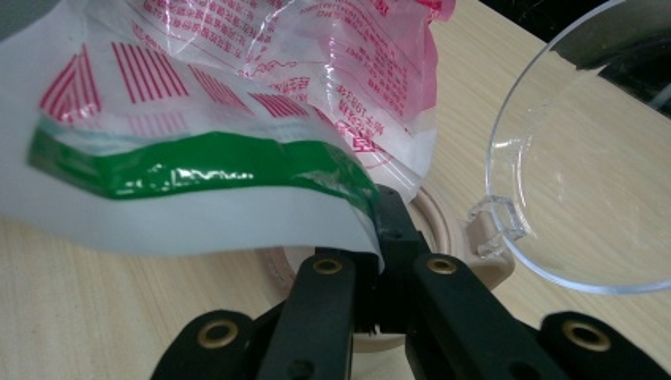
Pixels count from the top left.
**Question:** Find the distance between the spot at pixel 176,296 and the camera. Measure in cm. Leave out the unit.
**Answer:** 19.3

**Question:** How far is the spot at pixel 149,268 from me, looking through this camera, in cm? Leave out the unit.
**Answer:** 20.0

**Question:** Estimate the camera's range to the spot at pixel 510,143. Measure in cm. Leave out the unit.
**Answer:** 12.7

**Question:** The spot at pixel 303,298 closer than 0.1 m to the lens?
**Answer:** yes

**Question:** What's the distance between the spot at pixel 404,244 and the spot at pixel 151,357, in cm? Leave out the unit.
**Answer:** 16.1

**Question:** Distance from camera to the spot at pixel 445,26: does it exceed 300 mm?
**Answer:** yes

